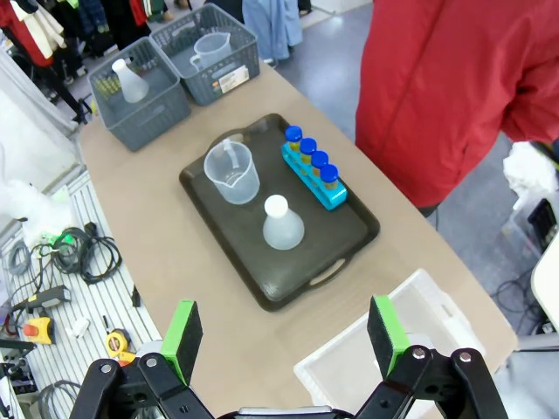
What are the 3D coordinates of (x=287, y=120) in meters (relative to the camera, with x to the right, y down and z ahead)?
(0.019, -0.238, 0.769)

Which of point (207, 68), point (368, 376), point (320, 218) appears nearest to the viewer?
point (368, 376)

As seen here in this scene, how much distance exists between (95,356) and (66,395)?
18.5 centimetres

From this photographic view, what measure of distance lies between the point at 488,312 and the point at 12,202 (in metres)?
1.209

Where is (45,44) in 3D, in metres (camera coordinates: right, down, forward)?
(-1.322, -0.963, 1.246)

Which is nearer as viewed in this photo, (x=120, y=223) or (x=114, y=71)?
(x=120, y=223)

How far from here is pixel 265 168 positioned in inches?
28.22

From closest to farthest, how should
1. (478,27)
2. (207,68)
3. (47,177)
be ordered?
(478,27)
(207,68)
(47,177)

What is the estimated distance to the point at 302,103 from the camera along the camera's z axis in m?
0.783

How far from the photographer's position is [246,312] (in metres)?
0.608

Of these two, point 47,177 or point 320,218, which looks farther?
point 47,177

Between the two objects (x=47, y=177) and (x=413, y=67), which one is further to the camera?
(x=47, y=177)

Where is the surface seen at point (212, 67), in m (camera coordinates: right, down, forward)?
(-0.167, -0.365, 0.716)

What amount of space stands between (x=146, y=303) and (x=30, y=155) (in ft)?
5.538

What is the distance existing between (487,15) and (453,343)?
22.56 inches

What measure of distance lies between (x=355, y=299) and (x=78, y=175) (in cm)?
202.6

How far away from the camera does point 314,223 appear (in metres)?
0.656

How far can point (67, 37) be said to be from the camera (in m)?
1.367

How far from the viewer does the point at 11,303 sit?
0.800m

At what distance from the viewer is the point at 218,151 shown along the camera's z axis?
62.6 cm

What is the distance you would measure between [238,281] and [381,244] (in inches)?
11.80

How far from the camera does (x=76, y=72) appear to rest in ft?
7.495

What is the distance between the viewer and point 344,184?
0.640m
